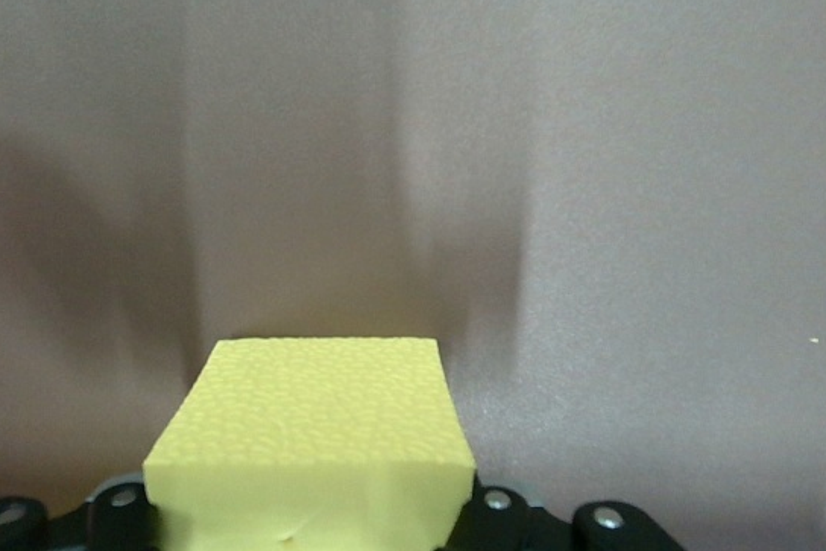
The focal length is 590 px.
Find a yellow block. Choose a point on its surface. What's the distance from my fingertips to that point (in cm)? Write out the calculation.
Where the fingertips would meet: at (324, 465), depth ≈ 16.4 cm
Yellow block: at (312, 471), depth ≈ 10.4 cm
Forward = object depth - fingertip depth = 10.4 - 16.4 = -6.0 cm
Right of the fingertips ≈ 0.2 cm
Down from the fingertips ≈ -2.2 cm
Straight-line distance = √(forward² + right² + down²) = √((-6.0)² + 0.2² + (-2.2)²) = 6.4 cm
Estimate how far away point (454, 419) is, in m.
0.119
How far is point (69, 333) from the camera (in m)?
0.167
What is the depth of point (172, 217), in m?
0.157
